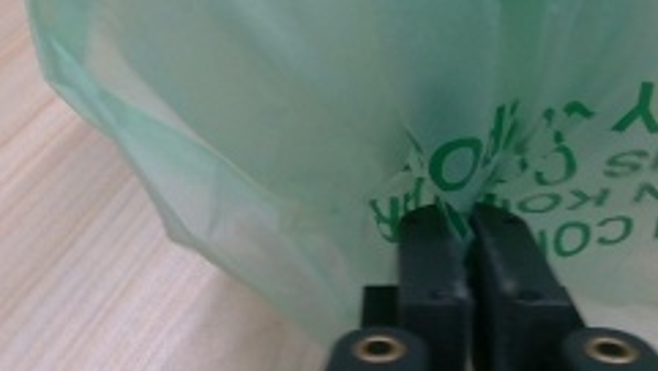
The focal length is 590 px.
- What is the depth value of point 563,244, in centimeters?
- 13.5cm
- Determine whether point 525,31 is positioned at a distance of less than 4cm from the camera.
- nope
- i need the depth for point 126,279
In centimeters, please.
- 21.0cm
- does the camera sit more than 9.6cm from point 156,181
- yep
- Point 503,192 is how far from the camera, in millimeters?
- 121mm
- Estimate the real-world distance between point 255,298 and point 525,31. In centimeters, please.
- 14.0cm
